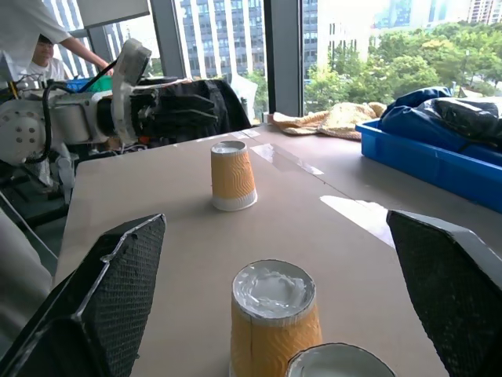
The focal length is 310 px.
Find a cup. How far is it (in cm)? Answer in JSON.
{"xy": [234, 190], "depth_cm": 44.0}
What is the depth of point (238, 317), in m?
0.194
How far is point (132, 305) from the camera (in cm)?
7.5
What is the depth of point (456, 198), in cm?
43.1
